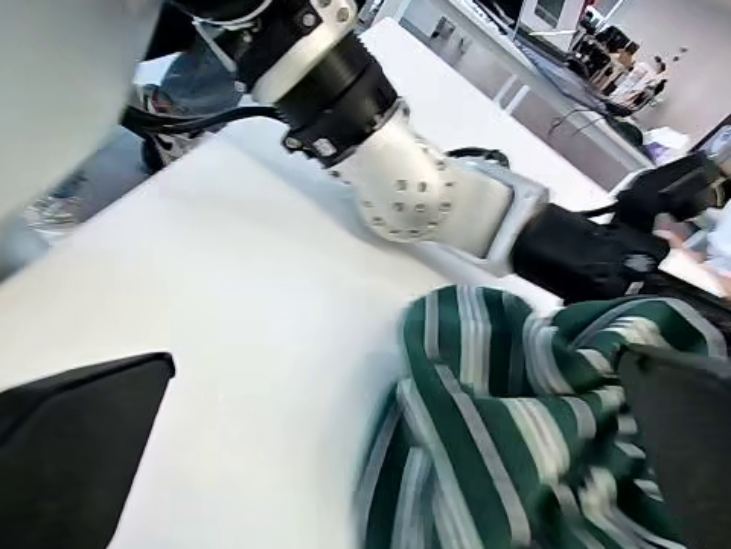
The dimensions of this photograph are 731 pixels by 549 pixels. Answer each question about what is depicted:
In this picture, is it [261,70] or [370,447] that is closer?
[370,447]

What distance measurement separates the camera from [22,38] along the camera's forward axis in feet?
0.53

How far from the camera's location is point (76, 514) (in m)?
0.07

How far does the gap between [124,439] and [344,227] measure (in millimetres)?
207

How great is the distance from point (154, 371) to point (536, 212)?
238 millimetres

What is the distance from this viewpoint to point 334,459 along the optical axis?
17.5 centimetres

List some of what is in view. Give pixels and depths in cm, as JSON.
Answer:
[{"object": "striped cloth", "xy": [521, 470], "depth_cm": 15.9}]

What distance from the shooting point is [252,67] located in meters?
0.25

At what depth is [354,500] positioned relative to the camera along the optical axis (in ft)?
0.55

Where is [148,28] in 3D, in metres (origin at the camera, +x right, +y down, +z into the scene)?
(-0.092, -0.105, 0.217)

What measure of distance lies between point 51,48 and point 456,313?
185mm

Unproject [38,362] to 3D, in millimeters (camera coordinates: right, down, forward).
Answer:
(-105, 29, 159)

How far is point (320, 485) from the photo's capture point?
167 millimetres

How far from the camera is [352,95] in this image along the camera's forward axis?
25.5 cm

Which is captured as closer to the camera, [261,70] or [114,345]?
[114,345]

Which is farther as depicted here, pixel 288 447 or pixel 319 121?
pixel 319 121

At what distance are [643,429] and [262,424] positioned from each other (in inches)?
5.25

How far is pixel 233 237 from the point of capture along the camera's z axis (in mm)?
236
